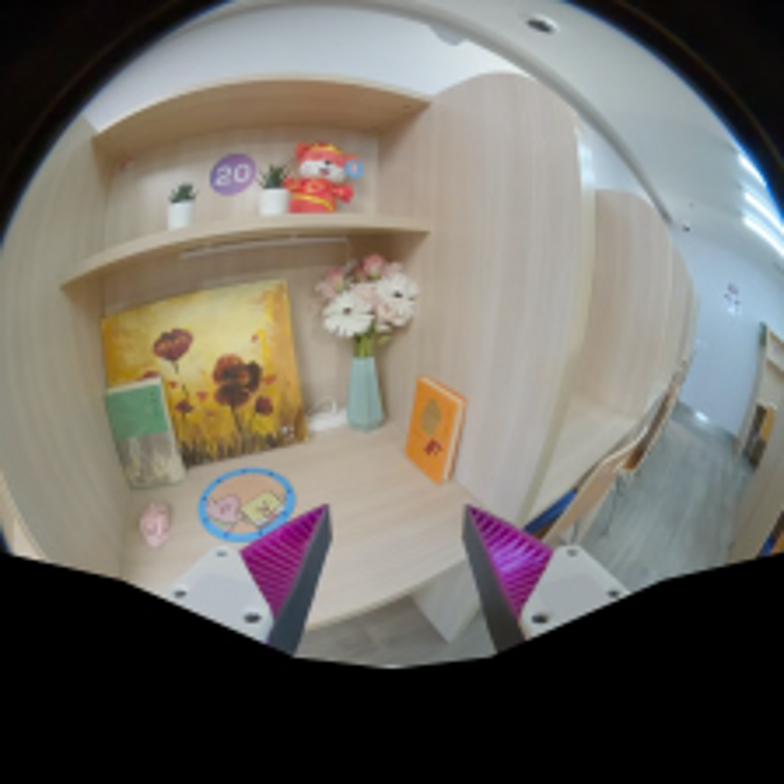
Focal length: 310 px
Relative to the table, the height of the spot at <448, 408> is 17.1 cm.
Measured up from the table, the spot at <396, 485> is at 0.0 cm.
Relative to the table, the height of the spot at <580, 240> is 49.2 cm.
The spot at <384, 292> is 36.5 cm above the table.
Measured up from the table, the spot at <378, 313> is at 31.9 cm.
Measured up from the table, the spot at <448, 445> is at 10.1 cm.
